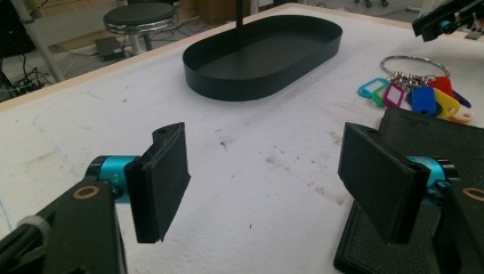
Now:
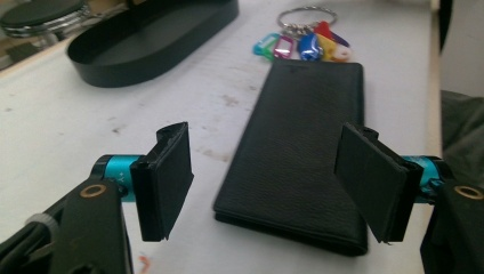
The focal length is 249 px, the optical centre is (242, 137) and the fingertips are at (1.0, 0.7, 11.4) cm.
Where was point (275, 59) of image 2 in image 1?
[385, 106]
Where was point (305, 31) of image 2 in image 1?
[417, 82]
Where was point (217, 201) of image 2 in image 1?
[346, 250]
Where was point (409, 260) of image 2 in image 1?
out of view
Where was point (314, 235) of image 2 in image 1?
out of view
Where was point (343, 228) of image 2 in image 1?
out of view
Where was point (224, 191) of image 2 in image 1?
[352, 240]
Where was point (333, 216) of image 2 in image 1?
out of view
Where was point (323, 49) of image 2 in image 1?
[441, 106]
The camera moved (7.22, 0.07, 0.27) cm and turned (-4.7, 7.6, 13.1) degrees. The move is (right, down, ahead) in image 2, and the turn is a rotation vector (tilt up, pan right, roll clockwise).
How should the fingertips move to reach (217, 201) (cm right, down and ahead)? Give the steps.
Match in image 1: (346, 250)
Lens distortion: small
With the camera's turn undone = (346, 250) rotated by (4.7, -7.6, -13.1) degrees = (325, 201)
Shift in x = 325 - 217 = 108 px
Pixels from centre = 325 - 242 = 83 px
Depth = (focal length * move right - pixels from centre * move ahead) / shift = (249 * 7.22 - 83 * 0.27) / 108 = (1797.78 - 22.41) / 108 = 1775.37 / 108 = 16.4 cm
Right of the camera = (x - centre x) * depth / focal length = (217 - 242) * 16.4 / 249 = -1.6 cm
Down from the camera = (y - centre y) * depth / focal length = (201 - 137) * 16.4 / 249 = 4.2 cm
Offset = (right, down, depth) - fingertips = (-1.6, 4.2, 16.4) - (1.0, 0.7, 11.4) = (-2.6, 3.5, 5.0) cm
If I closed now, would that point be between the fingertips? no
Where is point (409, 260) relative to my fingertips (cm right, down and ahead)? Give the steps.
Match in image 1: out of view, so can't triangulate
Estimated depth ~ 14.3 cm
Right of the camera ~ 9.7 cm
Down from the camera ~ 7.2 cm
Offset = (right, down, depth) - fingertips = (9.7, 7.2, 14.3) - (1.0, 0.7, 11.4) = (8.7, 6.5, 2.9) cm
If I closed now, would that point be between the fingertips? no
